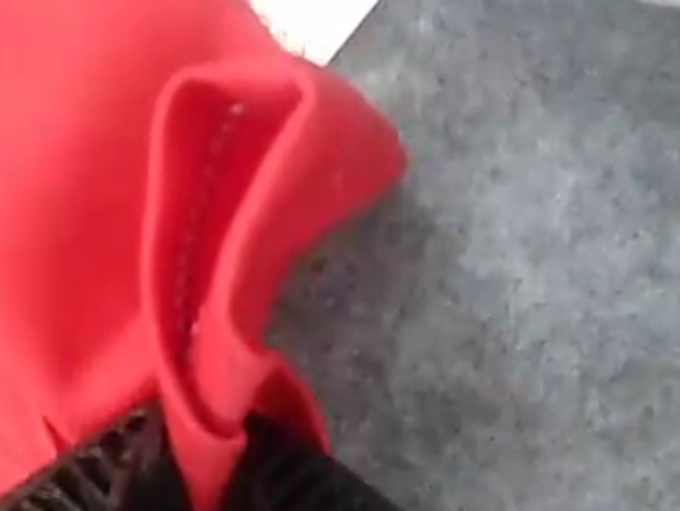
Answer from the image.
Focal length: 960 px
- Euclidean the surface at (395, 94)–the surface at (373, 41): 0.8 cm.
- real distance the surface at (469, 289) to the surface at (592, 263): 1.7 cm.
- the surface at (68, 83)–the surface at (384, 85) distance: 4.4 cm.
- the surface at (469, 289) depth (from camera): 13.8 cm.
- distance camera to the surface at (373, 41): 14.1 cm.
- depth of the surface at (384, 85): 14.0 cm.
